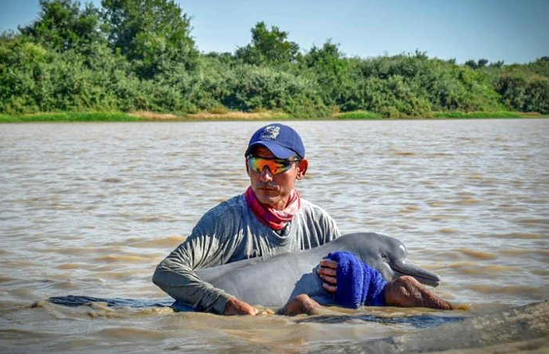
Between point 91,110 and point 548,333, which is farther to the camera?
point 91,110

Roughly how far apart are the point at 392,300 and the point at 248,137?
22095 mm

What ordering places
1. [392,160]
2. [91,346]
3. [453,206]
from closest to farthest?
[91,346]
[453,206]
[392,160]

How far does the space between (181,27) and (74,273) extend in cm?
5451

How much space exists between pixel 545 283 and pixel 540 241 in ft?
4.88

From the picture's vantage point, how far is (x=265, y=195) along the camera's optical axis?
4.40 meters

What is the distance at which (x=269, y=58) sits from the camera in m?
58.4

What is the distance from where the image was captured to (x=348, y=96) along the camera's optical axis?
4922 cm

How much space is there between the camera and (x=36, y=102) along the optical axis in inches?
1603

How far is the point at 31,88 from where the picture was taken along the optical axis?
40.3 m

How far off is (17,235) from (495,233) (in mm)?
4163

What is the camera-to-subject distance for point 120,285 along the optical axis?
218 inches

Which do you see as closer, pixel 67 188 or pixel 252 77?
pixel 67 188

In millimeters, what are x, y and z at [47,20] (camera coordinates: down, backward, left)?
(-9256, -50058, 13440)

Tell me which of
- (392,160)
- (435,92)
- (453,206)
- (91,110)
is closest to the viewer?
(453,206)

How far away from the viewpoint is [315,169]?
44.9ft

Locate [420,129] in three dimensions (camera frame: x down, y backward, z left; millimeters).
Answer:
(-1844, -32905, -5669)

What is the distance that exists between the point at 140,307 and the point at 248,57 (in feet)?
167

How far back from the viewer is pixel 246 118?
45.6m

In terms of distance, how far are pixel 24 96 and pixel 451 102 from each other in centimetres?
2536

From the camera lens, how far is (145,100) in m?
43.7

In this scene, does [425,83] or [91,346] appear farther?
[425,83]

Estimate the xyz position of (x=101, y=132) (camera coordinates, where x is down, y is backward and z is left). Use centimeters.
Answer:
(-151, -2892, 593)
